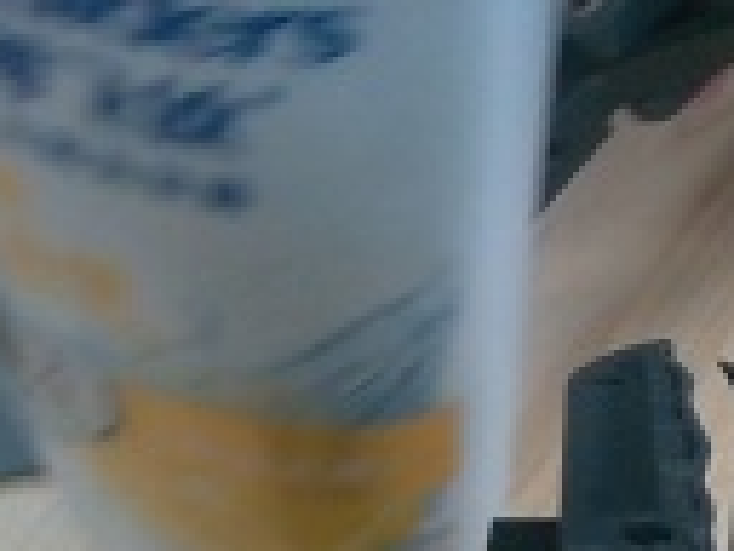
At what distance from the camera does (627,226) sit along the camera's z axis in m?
0.212

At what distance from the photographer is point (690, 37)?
0.137 metres

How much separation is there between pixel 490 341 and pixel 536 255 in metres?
0.094

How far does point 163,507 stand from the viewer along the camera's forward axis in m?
0.131

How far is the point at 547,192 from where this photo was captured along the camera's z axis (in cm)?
15.9

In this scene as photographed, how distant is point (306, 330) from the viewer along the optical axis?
0.350 ft

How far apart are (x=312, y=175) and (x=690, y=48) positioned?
62 mm

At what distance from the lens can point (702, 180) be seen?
0.218 metres

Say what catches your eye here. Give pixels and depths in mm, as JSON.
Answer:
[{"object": "bottle", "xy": [209, 157], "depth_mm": 94}]

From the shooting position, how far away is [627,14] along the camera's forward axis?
0.452ft

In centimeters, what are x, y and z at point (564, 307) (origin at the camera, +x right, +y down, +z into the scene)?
(3.2, 0.5, 20.2)

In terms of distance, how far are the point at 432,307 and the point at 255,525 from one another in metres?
0.034

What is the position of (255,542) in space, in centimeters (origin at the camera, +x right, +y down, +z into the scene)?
(-1.1, 2.8, 13.1)

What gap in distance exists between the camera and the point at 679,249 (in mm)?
208
